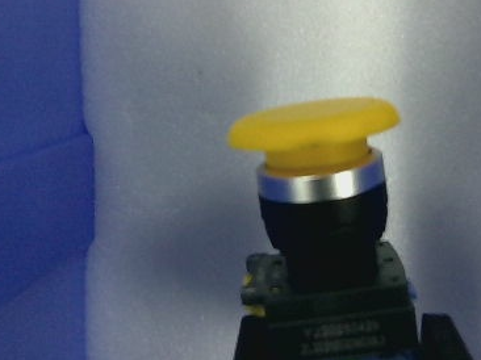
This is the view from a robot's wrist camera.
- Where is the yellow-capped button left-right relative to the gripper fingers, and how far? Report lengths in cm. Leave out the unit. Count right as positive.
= -1.0
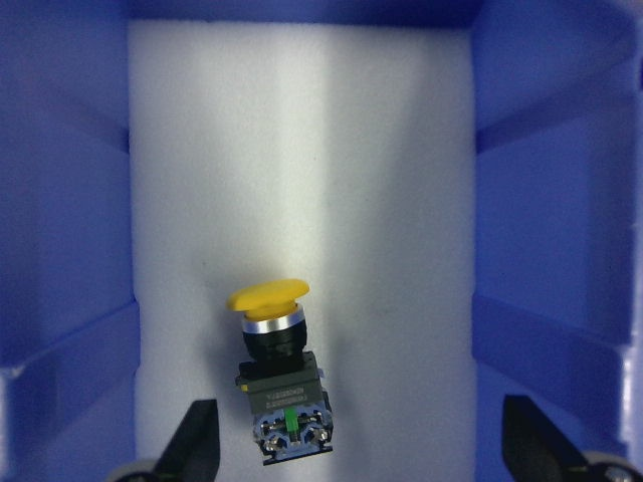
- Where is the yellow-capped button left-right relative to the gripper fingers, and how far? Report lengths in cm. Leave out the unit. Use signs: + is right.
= -3.7
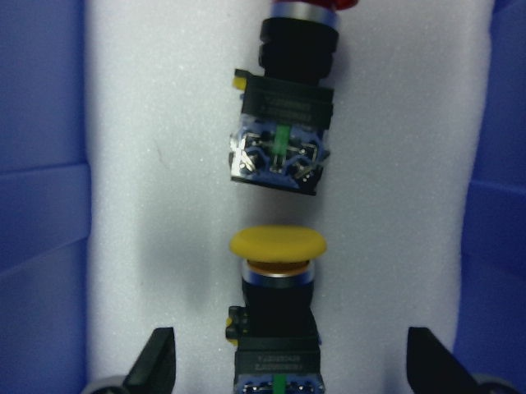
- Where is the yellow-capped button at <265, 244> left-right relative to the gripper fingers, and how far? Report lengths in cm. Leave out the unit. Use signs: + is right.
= -1.2
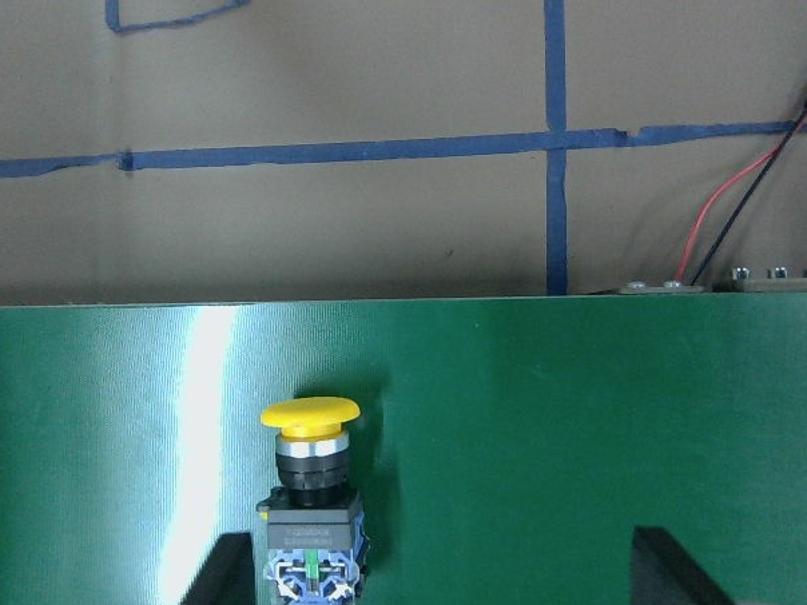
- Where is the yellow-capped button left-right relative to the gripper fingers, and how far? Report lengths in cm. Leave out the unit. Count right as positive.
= -4.1
